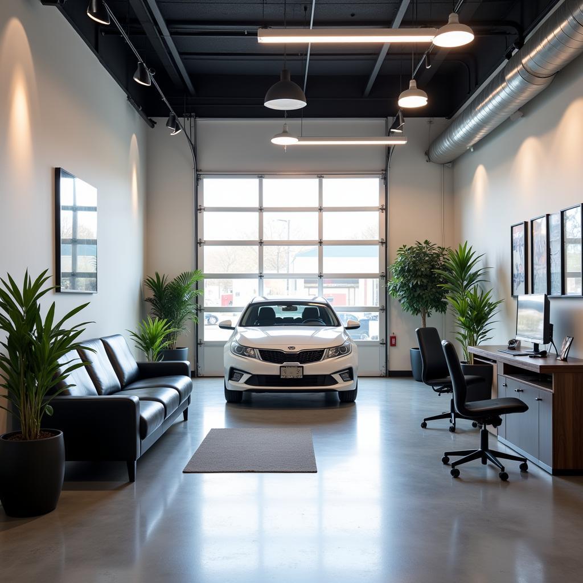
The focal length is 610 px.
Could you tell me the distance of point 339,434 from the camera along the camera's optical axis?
5.67m

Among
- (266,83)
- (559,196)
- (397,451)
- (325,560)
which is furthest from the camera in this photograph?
(266,83)

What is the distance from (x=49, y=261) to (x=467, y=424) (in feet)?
14.1

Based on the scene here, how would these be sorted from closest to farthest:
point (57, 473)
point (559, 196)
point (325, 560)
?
point (325, 560), point (57, 473), point (559, 196)

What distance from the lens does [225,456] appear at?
485 cm

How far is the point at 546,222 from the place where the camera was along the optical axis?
6223 millimetres

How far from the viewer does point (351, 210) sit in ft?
33.4

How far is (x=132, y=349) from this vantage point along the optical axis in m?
8.64

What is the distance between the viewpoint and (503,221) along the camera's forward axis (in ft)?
25.3

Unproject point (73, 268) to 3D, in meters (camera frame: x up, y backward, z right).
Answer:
(0.22, -5.97, -2.12)

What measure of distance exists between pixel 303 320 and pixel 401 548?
478 cm

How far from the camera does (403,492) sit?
395cm

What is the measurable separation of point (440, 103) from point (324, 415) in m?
5.90

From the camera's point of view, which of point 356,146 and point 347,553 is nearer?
point 347,553

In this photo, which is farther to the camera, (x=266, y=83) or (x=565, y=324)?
(x=266, y=83)

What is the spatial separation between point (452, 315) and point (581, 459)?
558 centimetres

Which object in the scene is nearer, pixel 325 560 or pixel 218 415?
pixel 325 560

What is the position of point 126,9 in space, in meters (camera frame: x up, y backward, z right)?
(3.34, -7.27, -1.96)

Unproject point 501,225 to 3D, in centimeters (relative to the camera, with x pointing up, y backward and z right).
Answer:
(84, -781, 267)

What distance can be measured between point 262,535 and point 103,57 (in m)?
6.00

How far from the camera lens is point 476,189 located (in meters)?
8.87

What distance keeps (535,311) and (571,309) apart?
51 cm

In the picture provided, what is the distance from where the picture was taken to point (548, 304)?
5176mm
